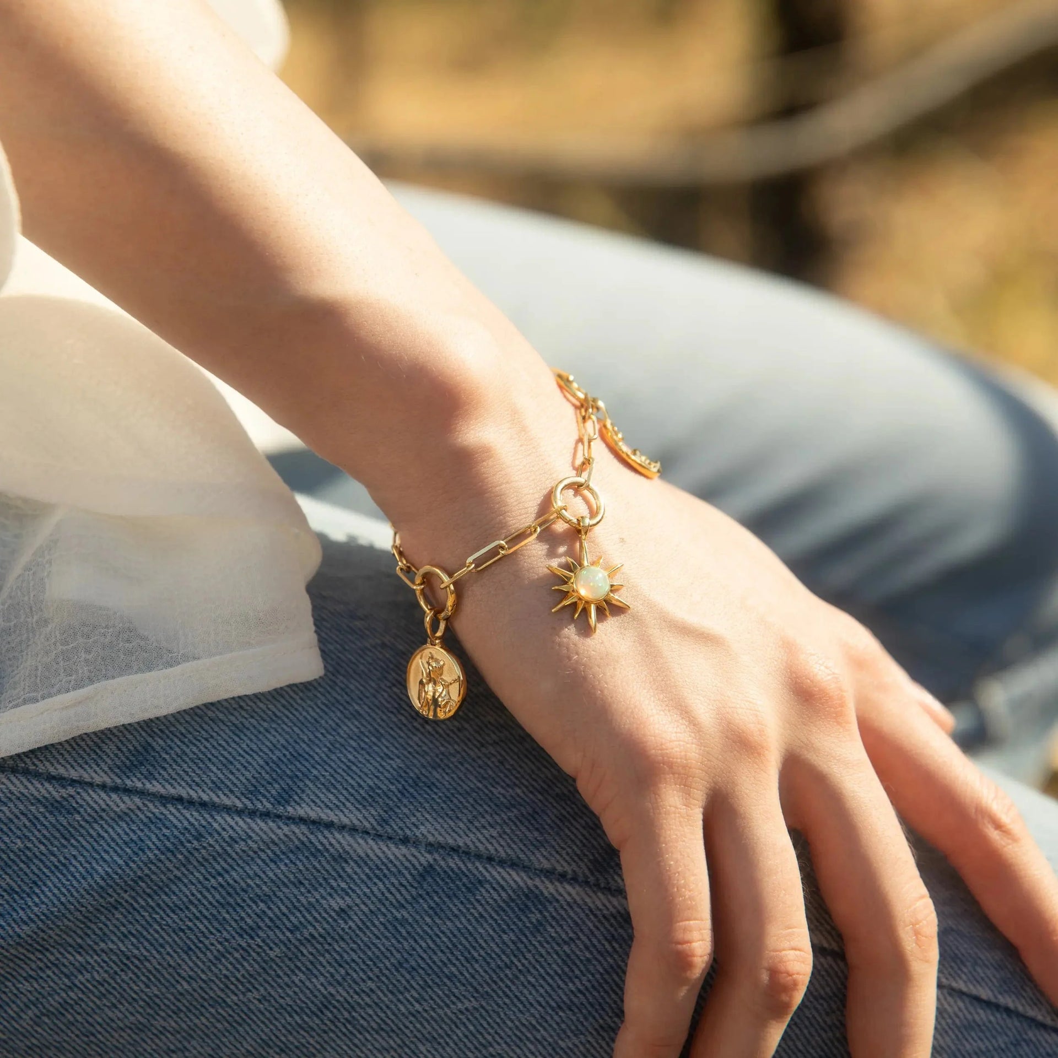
Q1. What distance is the oval medallion charm at pixel column 435, row 683 from the camera at? A rough figure will do. Tell me briefly.
A1. About 35 cm.

Q2. Give me the range from the camera to the sun charm at pixel column 588, row 586. A rough figure will do. Answer in a sentence.
A2. It's roughly 34 cm from the lens.

Q3. The gold charm bracelet at pixel column 577, row 580: less than 54 cm from camera? (yes/no)
A3. yes

Q4. What's the camera depth reading for point column 122, row 172? A rough figure will do. Answer in a sentence.
A4. I'd estimate 32 cm.

Q5. What's the camera depth reading for point column 260, row 586? A rough figure will do. Tell me briefly.
A5. 35 cm or so.

Q6. Checking: how far is the gold charm bracelet at pixel column 577, row 580 from the oval medallion charm at pixel column 435, row 683? A rough figure will do. Answer in a sentence.
A6. My estimate is 4 cm.

Q7. i need the depth for point column 336, row 741
A rough figure will do. Tell me briefly.
A7. Approximately 35 cm.

